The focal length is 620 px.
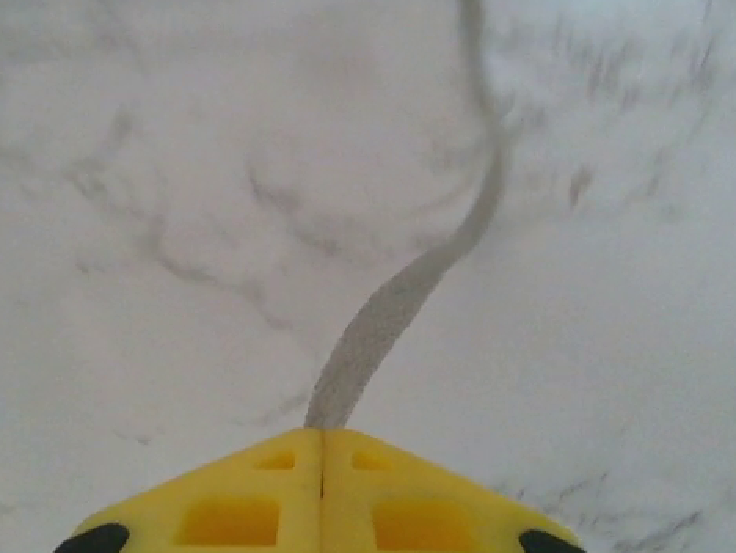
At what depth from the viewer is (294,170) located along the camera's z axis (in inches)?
7.47

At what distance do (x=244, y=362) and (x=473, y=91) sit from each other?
0.388ft

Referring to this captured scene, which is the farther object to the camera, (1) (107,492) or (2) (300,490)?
(1) (107,492)

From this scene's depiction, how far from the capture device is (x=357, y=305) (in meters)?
0.183

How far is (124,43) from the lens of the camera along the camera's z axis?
0.189 m

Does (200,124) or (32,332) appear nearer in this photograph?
(32,332)

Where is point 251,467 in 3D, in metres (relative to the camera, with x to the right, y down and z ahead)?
(-0.015, 0.024, 0.077)

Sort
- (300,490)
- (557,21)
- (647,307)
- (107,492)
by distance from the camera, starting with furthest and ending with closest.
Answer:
(557,21)
(647,307)
(107,492)
(300,490)

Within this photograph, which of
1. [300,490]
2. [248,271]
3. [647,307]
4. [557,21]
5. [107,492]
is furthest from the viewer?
[557,21]

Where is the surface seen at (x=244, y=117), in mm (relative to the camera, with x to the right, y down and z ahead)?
(-39, -50, 191)

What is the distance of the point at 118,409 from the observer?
0.161 meters

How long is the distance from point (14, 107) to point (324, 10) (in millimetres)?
104

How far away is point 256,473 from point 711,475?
0.554 ft

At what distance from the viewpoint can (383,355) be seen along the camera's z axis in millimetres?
181

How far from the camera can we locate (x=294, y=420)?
0.558 ft

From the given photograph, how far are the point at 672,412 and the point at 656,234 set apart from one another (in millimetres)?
58

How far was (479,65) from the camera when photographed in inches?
8.44

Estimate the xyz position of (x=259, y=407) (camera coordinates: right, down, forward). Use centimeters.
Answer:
(-3.0, 3.6, 16.9)

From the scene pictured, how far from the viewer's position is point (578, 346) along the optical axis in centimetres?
19.4

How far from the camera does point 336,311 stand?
0.181m

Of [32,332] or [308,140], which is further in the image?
[308,140]

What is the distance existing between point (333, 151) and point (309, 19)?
0.161 ft

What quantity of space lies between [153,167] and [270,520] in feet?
0.452
